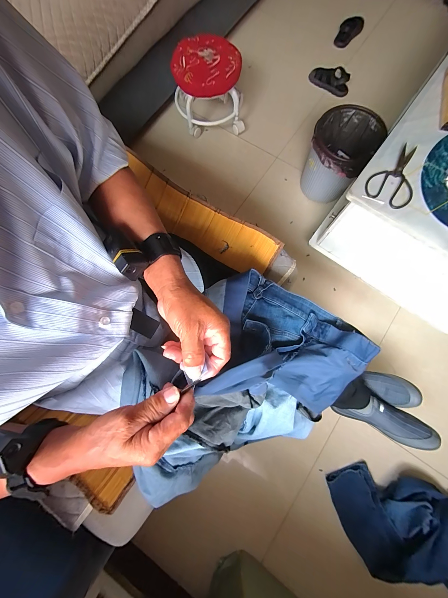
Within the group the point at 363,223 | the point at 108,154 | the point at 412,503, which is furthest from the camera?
the point at 412,503

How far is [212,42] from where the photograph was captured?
0.93 metres

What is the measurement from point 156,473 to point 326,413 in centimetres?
71.1

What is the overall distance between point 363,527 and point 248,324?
87.9 centimetres

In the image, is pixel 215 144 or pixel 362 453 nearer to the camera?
pixel 362 453

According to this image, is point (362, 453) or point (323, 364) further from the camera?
point (362, 453)

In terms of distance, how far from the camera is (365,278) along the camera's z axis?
0.85 meters

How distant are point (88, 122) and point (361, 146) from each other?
1.02 metres

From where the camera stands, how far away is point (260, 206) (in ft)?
3.49

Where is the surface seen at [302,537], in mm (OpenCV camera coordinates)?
(293, 892, 834)

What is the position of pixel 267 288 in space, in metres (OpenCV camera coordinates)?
(0.094, -0.023, 0.483)

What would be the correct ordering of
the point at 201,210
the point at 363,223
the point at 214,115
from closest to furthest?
the point at 201,210 < the point at 363,223 < the point at 214,115

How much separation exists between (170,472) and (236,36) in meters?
1.93

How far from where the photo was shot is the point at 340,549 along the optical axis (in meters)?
0.84

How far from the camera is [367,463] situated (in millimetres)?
819

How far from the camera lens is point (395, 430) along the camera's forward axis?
2.084ft

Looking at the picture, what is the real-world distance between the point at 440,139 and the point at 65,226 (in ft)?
3.12

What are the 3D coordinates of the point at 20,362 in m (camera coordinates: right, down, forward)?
(-0.198, 0.062, 0.218)

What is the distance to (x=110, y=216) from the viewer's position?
0.31 metres

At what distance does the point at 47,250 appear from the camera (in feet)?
0.73

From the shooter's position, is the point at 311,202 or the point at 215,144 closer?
the point at 311,202

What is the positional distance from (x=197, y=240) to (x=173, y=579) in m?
1.15

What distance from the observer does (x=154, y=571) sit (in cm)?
76.6
